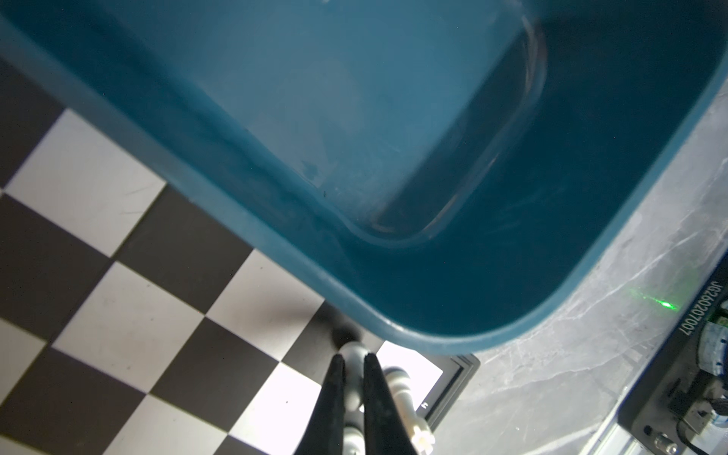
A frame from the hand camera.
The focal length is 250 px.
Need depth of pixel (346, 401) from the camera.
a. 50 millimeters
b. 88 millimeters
b
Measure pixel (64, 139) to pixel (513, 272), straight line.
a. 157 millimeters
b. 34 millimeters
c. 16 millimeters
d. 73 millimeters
a
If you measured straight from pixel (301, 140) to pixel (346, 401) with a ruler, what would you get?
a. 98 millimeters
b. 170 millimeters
a
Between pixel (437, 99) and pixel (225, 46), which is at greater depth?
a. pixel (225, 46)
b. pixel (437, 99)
b
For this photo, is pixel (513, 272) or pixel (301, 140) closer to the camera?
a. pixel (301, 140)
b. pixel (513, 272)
b
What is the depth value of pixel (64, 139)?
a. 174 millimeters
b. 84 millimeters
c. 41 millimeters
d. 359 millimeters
b
